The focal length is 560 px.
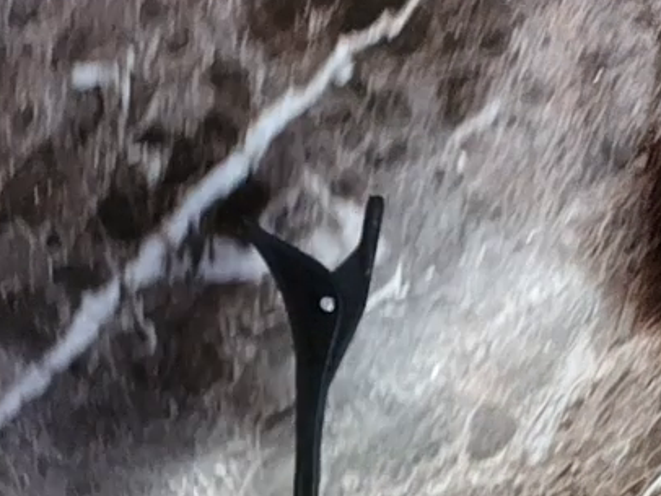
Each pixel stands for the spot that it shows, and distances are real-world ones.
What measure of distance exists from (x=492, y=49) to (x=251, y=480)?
0.126 metres

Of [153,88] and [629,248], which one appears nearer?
[153,88]

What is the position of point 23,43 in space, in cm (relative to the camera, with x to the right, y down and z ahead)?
(-7.1, -5.0, 11.3)

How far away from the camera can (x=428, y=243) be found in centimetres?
13.5

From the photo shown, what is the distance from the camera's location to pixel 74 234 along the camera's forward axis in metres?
0.119

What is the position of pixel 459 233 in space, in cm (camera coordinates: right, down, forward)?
(3.2, -0.4, 13.6)

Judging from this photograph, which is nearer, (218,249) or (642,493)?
(218,249)

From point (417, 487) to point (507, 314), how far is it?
52 millimetres

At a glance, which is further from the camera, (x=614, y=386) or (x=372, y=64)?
(x=614, y=386)

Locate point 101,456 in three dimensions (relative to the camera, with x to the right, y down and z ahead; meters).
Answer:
(-0.057, 0.052, 0.125)

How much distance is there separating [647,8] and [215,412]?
16.9 cm

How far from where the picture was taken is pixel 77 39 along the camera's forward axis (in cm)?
11.5

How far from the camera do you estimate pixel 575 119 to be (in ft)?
0.459

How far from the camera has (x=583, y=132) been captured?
0.141m

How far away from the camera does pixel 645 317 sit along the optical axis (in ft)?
0.494

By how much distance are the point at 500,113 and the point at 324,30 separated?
0.048m

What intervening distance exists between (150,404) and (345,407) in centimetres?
4.8

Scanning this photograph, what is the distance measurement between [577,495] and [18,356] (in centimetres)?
16.6

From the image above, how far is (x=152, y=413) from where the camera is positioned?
0.414 feet

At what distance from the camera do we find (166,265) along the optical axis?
124mm

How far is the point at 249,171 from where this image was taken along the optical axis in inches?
4.94
